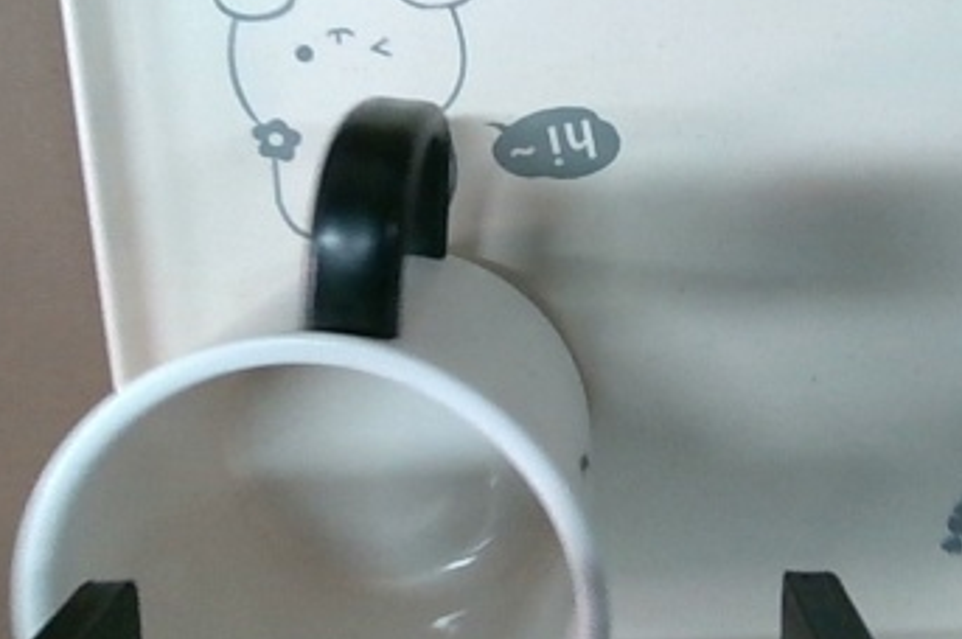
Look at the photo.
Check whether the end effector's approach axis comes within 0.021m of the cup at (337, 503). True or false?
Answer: false
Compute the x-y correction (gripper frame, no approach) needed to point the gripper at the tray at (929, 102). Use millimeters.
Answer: 97mm right, 75mm up
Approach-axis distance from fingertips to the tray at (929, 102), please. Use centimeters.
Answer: 8.4cm
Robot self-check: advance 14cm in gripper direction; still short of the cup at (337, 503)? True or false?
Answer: false
